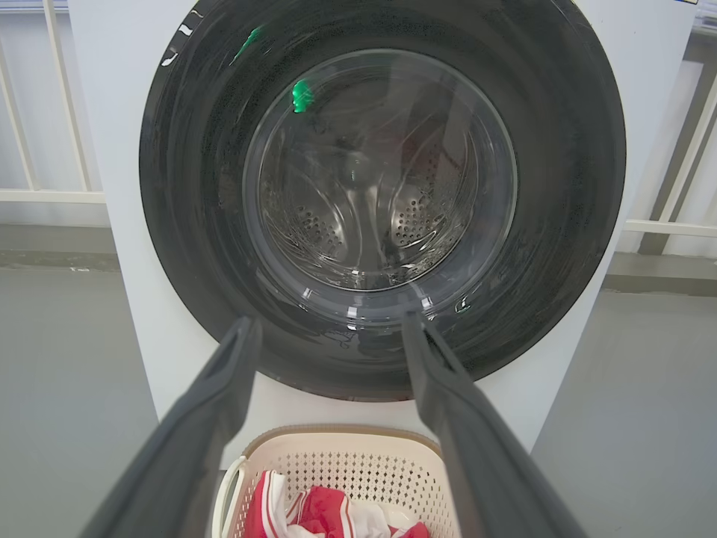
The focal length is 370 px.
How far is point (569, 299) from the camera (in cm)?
39.3
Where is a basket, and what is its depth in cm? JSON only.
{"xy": [343, 448], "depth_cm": 53.0}
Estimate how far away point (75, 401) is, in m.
0.707
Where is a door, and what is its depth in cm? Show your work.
Location: (560, 187)
Endpoints: (143, 201), (619, 201)
Span in pixels = 619 − 143 = 476 px
Physical span ≈ 45.4 cm
Depth = focal length × physical span ÷ span in pixels = 370 × 45.4 ÷ 476 = 35.3 cm
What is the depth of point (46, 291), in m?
1.068
